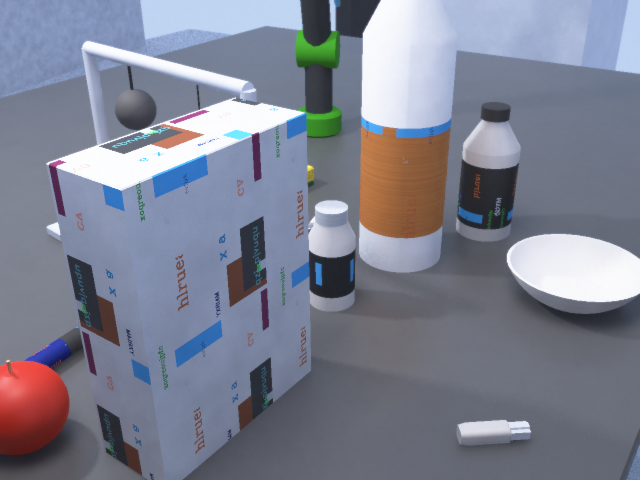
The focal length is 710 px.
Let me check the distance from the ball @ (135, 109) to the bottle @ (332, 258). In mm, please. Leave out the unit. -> 264
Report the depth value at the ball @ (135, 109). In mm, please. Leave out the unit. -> 722
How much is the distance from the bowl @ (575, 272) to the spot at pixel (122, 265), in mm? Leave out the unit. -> 488
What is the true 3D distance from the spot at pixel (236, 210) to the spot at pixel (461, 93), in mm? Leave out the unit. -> 948
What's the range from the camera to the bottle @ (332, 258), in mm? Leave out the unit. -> 638
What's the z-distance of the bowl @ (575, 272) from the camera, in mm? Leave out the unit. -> 714
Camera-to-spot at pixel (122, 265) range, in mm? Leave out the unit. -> 397
